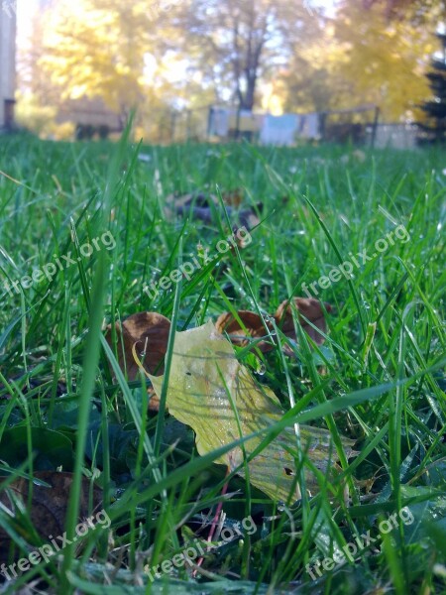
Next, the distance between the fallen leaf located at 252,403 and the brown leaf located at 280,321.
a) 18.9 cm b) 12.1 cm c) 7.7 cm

c)

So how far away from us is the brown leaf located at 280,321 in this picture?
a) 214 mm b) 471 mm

b)

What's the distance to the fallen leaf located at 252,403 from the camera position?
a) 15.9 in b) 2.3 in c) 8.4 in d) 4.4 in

a)

